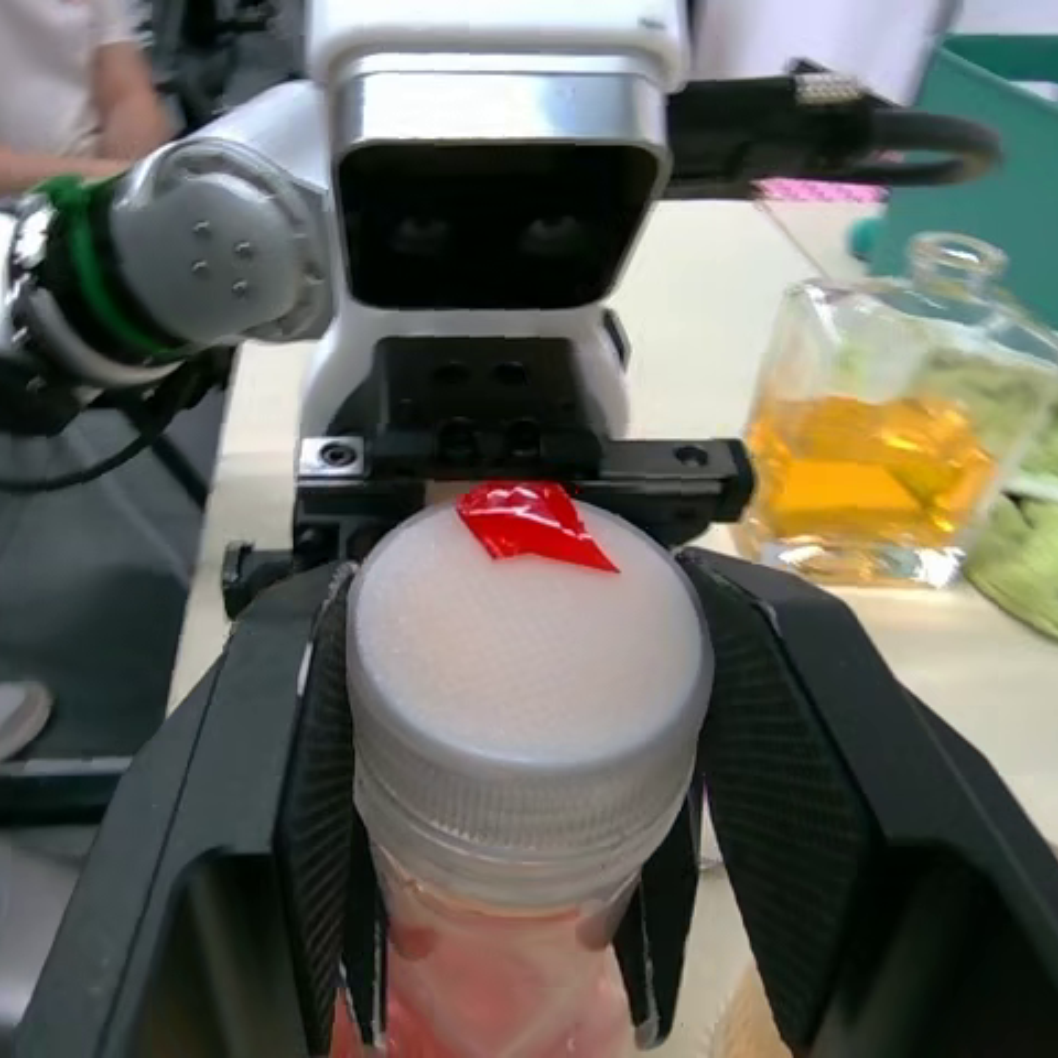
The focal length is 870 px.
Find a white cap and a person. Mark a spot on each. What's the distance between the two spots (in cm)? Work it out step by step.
White cap: pixel (527, 640), depth ≈ 8.2 cm
Person: pixel (18, 91), depth ≈ 97.1 cm
Offset across the image ≈ 69.6 cm
Depth offset = 97.1 - 8.2 = 88.9 cm
Distance = sqrt(offset across the image^2 + depth offset^2) = sqrt(69.6^2 + 88.9^2) = 112.9 cm
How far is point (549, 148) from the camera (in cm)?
10.1
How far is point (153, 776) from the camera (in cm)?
6.3
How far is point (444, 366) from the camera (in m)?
0.141
